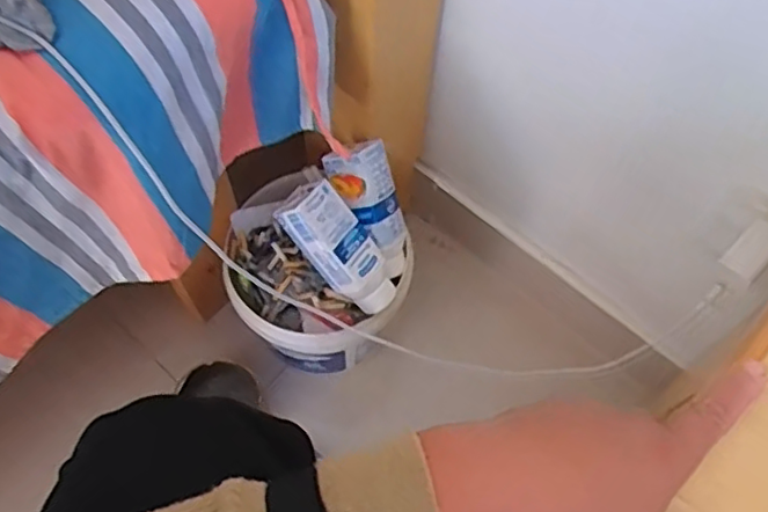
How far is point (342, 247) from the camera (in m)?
0.706
